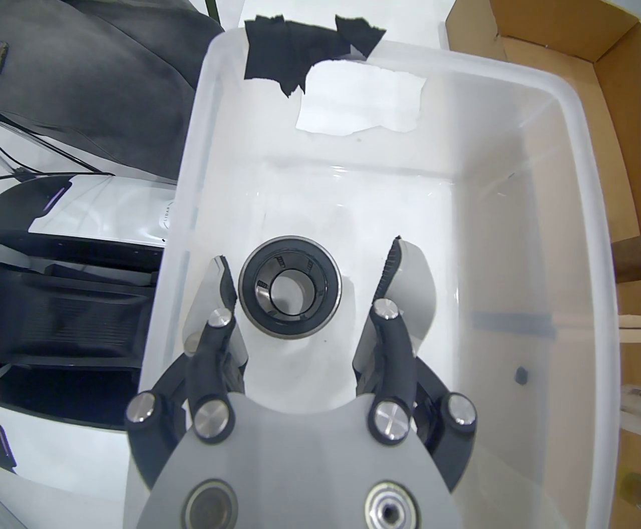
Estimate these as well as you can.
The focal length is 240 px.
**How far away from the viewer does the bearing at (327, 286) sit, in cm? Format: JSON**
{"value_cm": 12.2}

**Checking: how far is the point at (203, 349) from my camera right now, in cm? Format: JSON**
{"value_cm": 7.7}

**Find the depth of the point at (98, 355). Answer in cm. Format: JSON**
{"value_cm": 44.7}

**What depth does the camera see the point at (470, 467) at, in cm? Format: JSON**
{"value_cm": 15.3}

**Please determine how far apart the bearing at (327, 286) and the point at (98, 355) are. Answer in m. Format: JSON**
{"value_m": 0.566}

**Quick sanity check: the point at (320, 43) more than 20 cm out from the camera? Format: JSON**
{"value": false}

